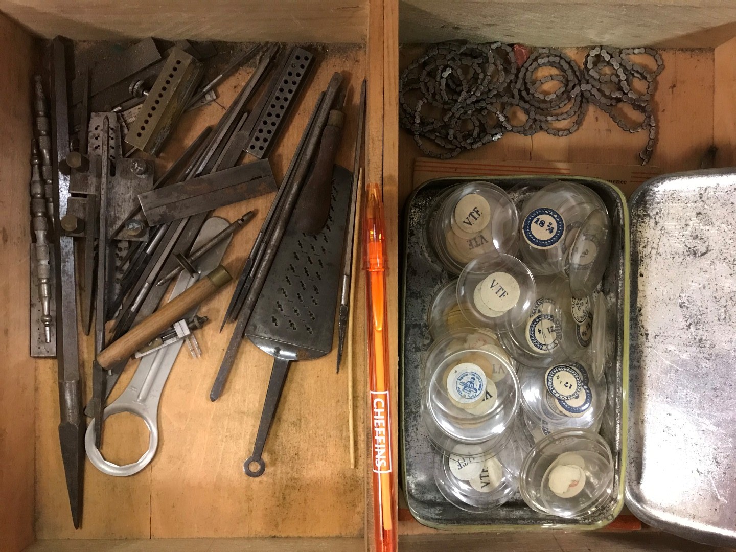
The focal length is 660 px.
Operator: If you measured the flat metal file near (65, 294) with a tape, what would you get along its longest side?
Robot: Approx. 21.6 cm.
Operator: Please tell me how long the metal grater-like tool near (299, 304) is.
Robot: Approx. 14.3 cm.
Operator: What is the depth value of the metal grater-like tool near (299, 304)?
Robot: Approx. 29.4 cm.
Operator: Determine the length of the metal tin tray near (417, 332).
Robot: Approx. 15.3 cm.
